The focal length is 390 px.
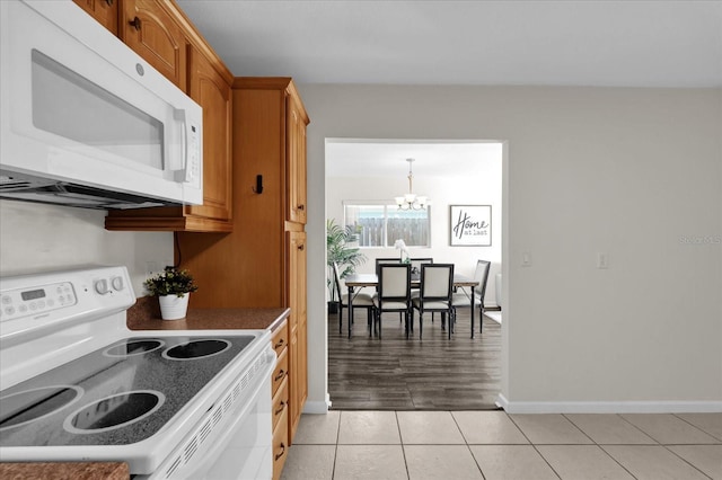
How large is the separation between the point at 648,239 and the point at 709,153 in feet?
2.51

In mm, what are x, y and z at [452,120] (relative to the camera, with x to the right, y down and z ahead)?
(667, -871, 2852)

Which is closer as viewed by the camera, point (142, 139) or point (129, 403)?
point (129, 403)

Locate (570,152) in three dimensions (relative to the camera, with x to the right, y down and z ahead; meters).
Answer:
(1.52, -0.63, 2.85)

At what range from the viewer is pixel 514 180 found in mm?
2838

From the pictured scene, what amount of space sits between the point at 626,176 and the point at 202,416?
10.3 ft

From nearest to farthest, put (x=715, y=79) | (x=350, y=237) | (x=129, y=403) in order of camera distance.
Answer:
(x=129, y=403), (x=715, y=79), (x=350, y=237)

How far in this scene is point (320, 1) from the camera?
184 centimetres

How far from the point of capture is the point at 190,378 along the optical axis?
1.10m

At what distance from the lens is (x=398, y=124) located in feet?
9.32

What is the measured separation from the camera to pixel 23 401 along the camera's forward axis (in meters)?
0.96

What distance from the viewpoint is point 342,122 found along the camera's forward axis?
284 centimetres

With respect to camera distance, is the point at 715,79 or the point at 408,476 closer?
the point at 408,476

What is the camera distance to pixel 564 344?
9.43 ft

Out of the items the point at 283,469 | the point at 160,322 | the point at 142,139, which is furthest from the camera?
the point at 283,469

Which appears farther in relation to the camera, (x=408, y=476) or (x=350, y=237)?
(x=350, y=237)

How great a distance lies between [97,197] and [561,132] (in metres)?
2.87

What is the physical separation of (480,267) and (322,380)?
3559mm

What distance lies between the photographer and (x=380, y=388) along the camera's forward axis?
3.24 meters

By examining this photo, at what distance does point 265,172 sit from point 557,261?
2.15 meters

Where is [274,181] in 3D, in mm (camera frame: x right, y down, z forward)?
(-462, -311, 2105)

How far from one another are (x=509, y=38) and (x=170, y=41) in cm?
173

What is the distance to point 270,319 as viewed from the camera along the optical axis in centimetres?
182
